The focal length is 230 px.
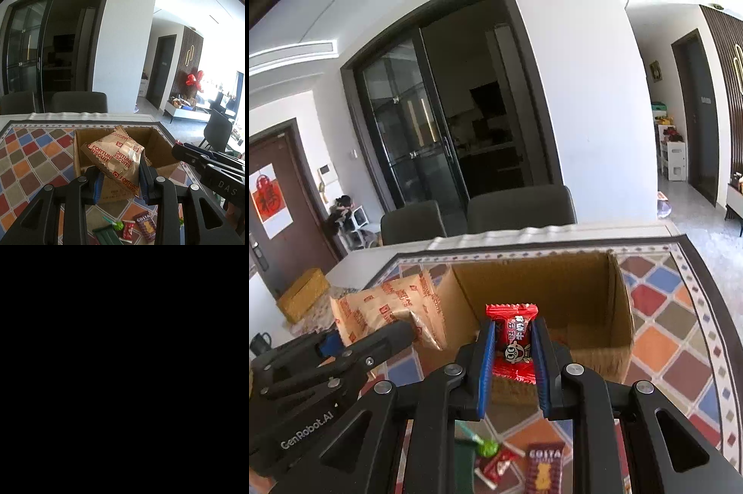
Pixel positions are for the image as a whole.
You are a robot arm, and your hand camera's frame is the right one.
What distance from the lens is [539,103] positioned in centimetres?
112.6

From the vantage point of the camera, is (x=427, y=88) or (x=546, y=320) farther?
(x=427, y=88)

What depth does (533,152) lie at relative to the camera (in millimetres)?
1495

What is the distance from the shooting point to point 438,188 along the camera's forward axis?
5.975 feet

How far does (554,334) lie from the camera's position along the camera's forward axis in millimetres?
342

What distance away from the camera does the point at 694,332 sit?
0.842 feet

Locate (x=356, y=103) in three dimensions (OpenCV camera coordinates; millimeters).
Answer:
(-1245, -1283, 1503)

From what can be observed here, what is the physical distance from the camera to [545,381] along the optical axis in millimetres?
69

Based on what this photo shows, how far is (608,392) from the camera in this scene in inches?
2.32

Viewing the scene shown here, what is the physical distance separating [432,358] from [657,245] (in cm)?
54.1

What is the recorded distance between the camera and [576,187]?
1.33 metres

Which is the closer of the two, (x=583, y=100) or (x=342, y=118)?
(x=583, y=100)

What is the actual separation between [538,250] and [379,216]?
1915mm

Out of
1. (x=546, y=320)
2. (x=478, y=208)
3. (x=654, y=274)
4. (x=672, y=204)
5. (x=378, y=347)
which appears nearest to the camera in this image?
(x=378, y=347)

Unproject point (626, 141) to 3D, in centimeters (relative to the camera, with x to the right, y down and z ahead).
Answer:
(72.0, -61.2, 108.1)

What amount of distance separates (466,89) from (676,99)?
3.15m

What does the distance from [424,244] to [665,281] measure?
77.8 centimetres
